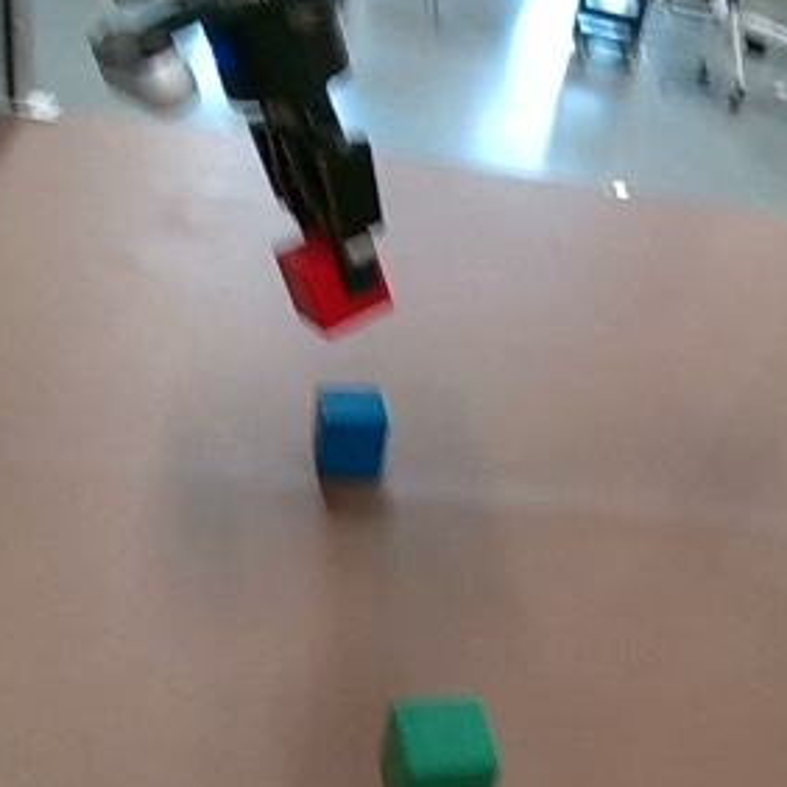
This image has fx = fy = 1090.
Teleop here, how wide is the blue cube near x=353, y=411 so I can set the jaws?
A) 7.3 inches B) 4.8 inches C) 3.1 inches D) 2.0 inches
D)
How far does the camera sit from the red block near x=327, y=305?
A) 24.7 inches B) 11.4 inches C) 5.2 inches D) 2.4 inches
A)
